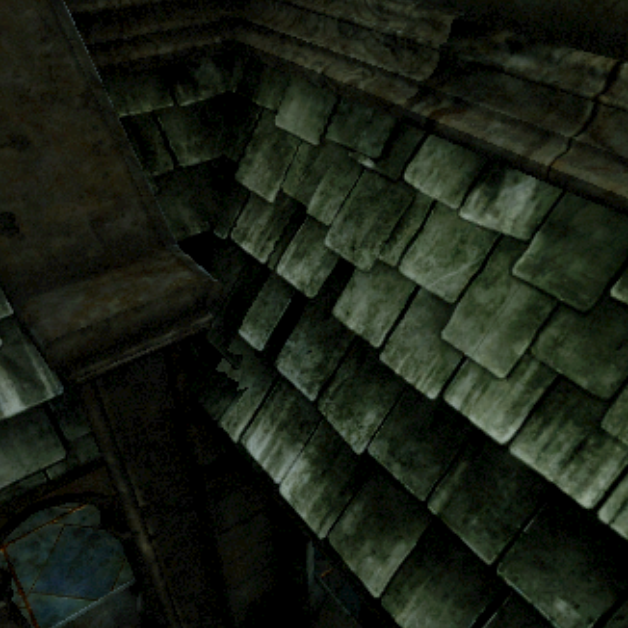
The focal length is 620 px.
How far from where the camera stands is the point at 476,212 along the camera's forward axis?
247cm

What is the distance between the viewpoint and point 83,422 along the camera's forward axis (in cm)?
300

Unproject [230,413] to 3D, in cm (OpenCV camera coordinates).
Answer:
(-42, 51, 305)

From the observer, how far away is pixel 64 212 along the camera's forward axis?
2.54 meters

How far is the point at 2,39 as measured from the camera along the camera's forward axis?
258cm

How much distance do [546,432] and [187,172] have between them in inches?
93.8

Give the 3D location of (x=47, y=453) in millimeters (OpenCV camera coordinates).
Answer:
(-1276, 681, 2901)

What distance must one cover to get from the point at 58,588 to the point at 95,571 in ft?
1.20

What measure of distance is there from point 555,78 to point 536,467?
1450 millimetres

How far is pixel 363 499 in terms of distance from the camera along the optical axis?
8.04 ft

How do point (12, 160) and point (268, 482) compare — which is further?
point (268, 482)

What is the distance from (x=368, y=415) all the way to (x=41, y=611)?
4.88 m

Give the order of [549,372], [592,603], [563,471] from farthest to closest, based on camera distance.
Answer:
[549,372], [563,471], [592,603]

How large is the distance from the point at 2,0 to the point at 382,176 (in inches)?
65.3

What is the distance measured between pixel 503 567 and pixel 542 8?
2.11m

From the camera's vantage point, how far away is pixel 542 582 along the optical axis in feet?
6.35

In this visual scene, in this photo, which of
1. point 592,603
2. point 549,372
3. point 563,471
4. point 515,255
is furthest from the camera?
point 515,255

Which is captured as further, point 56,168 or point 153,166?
point 153,166

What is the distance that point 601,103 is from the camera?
7.44ft

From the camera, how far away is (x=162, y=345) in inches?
98.3

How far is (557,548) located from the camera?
76.4 inches

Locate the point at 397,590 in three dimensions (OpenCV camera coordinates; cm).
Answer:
(32, 107, 225)
